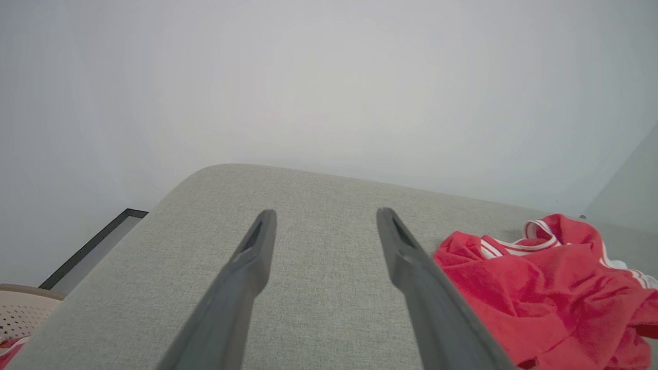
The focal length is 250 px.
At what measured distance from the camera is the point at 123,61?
537 mm

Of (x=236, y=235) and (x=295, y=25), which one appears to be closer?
(x=236, y=235)

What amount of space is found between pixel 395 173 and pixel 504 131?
0.269m

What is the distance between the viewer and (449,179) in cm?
64.5

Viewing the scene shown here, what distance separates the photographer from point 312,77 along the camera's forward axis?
0.537 meters

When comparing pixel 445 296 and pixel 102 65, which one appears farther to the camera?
pixel 102 65

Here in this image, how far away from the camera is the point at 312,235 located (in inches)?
13.09

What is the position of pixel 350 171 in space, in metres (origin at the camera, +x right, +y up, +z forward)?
(0.058, 0.016, 0.642)

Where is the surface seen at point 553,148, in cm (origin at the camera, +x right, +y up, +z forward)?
(55.3, 7.2, 59.5)

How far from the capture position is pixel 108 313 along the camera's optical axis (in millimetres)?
229

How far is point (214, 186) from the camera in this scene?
418 millimetres

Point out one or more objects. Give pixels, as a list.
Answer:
- beige perforated basket (20, 308)

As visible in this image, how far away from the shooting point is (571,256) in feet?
0.842

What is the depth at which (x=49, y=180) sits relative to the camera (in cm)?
54.8

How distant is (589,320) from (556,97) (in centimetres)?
52.0

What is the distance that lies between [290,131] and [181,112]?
263 millimetres

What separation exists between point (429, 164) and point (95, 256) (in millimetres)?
920

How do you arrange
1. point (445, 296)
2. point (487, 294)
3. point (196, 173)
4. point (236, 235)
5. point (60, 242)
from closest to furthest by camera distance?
point (445, 296), point (487, 294), point (236, 235), point (196, 173), point (60, 242)
